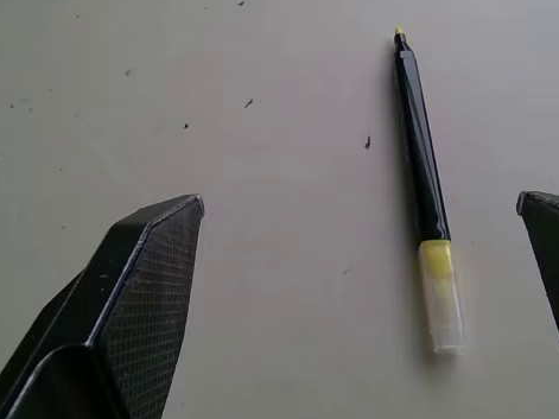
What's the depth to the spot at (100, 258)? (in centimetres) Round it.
That's 7 cm.
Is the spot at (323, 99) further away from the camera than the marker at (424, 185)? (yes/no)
yes
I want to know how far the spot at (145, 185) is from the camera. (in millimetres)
193 mm from the camera.
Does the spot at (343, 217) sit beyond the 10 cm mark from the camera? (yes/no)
yes
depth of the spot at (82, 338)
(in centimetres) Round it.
Roughly 6 cm from the viewpoint.
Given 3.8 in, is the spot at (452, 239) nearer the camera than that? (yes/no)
no
